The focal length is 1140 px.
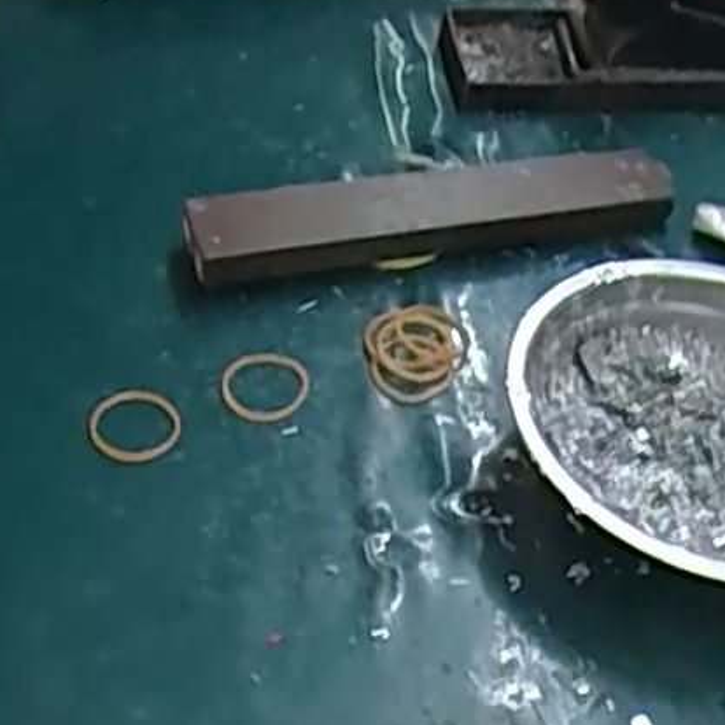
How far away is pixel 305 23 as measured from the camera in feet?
1.848

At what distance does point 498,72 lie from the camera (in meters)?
0.536

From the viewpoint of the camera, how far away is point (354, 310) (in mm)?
432

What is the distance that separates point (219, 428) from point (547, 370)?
113 mm

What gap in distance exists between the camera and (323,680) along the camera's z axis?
330 millimetres

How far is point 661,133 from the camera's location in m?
0.526

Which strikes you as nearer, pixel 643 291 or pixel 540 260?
pixel 643 291

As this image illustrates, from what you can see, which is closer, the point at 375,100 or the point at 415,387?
the point at 415,387

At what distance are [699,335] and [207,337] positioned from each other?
17.7 centimetres

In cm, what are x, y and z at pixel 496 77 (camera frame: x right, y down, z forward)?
(6.3, -13.4, 53.3)

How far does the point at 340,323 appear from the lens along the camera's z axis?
42.6cm

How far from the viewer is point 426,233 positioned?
1.455ft

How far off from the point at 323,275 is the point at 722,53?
0.771 ft

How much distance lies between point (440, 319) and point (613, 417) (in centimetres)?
7.4

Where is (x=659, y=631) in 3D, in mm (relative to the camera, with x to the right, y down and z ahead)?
(89, 80, 351)

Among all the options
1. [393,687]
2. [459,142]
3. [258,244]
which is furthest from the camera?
[459,142]

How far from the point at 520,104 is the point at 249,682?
11.89 inches

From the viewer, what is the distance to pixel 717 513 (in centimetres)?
36.9

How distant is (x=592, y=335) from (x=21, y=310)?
204mm

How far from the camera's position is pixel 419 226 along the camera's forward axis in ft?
1.448

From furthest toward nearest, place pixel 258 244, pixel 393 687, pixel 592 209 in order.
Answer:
pixel 592 209, pixel 258 244, pixel 393 687

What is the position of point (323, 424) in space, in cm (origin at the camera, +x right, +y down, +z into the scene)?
(-1.3, 2.1, 39.3)

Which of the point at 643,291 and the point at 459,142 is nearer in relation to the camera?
the point at 643,291
